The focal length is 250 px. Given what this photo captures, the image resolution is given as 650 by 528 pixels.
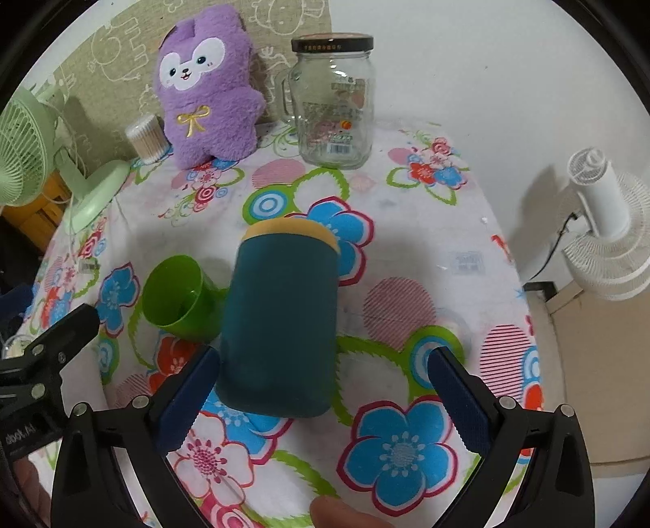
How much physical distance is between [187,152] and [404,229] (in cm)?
26.6

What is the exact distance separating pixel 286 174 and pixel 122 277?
21.1cm

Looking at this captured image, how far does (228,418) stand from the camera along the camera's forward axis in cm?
14.0

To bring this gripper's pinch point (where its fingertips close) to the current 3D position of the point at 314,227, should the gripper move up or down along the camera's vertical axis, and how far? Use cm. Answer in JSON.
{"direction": "up", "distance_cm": 6.6}

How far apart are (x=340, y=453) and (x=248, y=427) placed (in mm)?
61

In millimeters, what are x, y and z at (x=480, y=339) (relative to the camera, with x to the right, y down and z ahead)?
(116, 46, 155)

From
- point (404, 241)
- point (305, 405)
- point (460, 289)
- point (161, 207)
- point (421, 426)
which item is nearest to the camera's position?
point (305, 405)

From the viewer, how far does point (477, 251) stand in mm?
191

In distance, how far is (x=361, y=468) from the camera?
0.12 m

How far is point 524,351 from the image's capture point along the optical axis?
0.14m

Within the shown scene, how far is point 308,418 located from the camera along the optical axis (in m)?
0.14

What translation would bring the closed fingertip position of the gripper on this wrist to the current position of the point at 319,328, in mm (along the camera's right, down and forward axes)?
(-3, -11, -5)

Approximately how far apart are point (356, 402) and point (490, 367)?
0.334 feet

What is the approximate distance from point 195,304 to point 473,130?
0.46 m

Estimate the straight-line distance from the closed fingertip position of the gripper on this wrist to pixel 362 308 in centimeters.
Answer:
5.4

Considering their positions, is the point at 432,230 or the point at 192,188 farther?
the point at 192,188

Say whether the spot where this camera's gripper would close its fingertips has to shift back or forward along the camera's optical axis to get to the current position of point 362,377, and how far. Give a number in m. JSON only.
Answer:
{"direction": "forward", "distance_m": 0.021}

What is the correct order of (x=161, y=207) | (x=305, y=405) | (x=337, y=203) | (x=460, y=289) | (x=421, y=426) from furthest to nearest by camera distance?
1. (x=161, y=207)
2. (x=337, y=203)
3. (x=460, y=289)
4. (x=421, y=426)
5. (x=305, y=405)

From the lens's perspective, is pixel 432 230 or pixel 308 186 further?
pixel 308 186

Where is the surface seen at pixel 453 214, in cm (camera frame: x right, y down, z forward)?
(12.6, -6.1, 21.2)

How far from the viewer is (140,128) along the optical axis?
0.835 feet

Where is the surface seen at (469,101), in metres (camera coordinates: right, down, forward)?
(0.232, -0.277, 0.270)

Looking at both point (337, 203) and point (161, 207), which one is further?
point (161, 207)

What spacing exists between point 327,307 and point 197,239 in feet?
0.52

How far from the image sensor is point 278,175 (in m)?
0.25

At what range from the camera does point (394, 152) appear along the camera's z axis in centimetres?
26.3

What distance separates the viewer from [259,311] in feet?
0.39
